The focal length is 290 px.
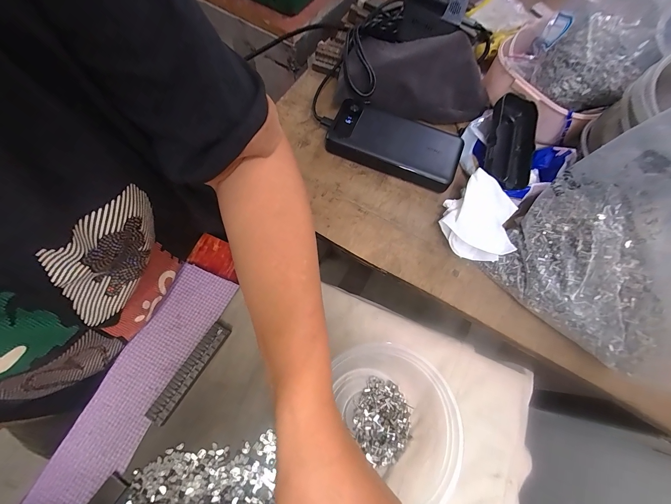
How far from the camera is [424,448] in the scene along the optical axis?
280 mm

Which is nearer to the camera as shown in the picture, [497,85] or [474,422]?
[474,422]

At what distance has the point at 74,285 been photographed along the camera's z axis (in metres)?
0.209

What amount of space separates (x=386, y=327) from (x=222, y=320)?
0.576 feet

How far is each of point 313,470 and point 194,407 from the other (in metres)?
0.180

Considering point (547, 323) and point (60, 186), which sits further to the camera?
point (547, 323)

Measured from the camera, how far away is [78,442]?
264mm

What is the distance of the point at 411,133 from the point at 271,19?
1.129 ft

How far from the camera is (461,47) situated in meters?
0.348

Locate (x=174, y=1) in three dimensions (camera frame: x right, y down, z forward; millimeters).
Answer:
(-82, -126, 147)

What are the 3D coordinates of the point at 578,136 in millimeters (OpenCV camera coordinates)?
(289, -138, 347)

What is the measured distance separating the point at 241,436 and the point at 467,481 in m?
0.221

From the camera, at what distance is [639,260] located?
0.879 ft

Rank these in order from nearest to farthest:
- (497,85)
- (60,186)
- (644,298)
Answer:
(60,186)
(644,298)
(497,85)

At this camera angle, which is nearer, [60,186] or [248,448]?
[60,186]

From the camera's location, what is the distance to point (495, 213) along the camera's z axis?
0.307 metres

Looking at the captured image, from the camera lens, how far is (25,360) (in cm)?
20.8

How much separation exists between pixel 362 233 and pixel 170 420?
0.260m

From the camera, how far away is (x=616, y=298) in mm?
258

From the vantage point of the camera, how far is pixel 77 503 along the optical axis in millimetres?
246

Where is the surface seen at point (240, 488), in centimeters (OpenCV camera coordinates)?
(-8.3, 20.6, 25.4)

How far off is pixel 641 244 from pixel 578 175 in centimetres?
8.5

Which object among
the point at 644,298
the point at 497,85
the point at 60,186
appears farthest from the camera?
the point at 497,85
